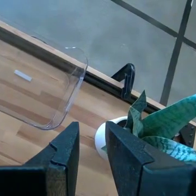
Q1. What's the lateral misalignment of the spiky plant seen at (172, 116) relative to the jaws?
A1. right by 0.141 meters

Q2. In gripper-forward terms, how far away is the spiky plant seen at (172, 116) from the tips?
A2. 0.158 meters

